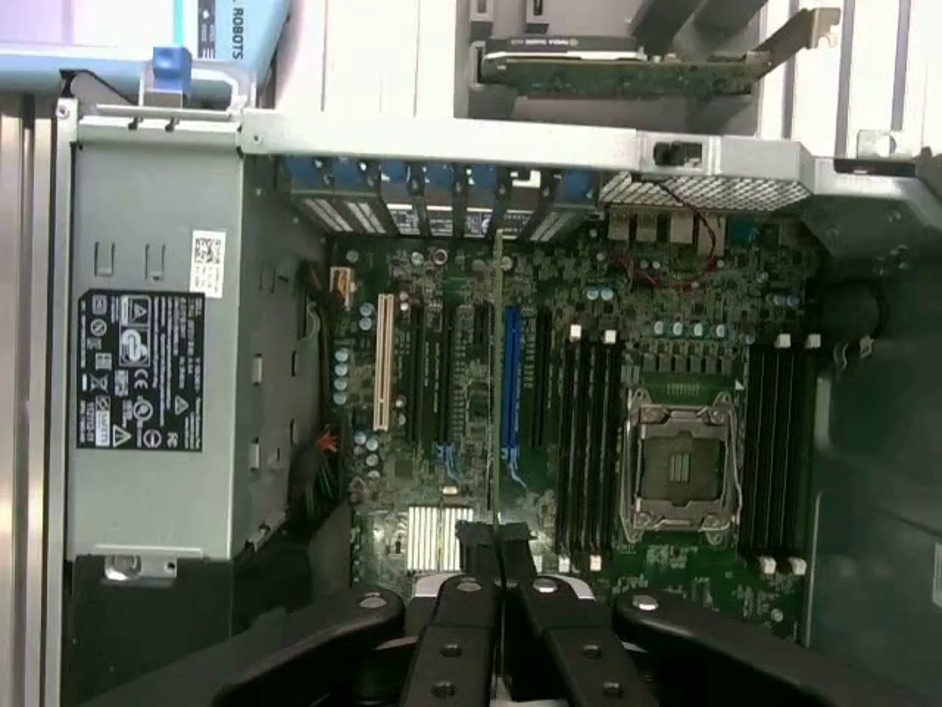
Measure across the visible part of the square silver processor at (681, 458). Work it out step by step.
Actual size ≈ 8.3 cm
Opposite edges: (680, 530), (682, 405)
Size in the image = sqrt((682 - 680)^2 + (530 - 405)^2) = 125 px
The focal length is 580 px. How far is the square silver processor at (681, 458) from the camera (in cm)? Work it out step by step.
Depth = focal length * actual size / size in the image = 580 * 8.3 / 125 = 38.5 cm
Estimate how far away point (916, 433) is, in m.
0.301
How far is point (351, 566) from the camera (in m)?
0.374
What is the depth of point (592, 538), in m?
0.383
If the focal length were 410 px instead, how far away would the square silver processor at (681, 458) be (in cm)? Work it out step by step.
Depth = focal length * actual size / size in the image = 410 * 8.3 / 125 = 27.2 cm
